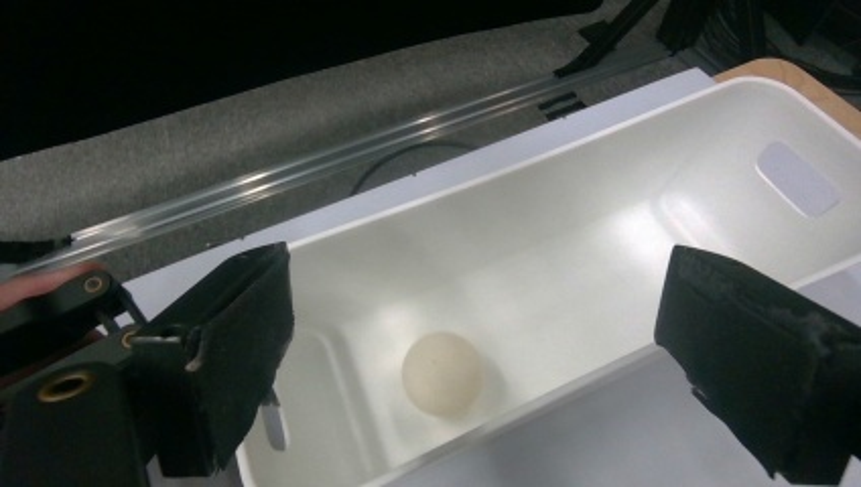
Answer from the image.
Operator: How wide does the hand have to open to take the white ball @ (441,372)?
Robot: Approximately 4.1 cm.
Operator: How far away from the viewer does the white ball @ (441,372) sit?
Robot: It's about 22.0 cm away.
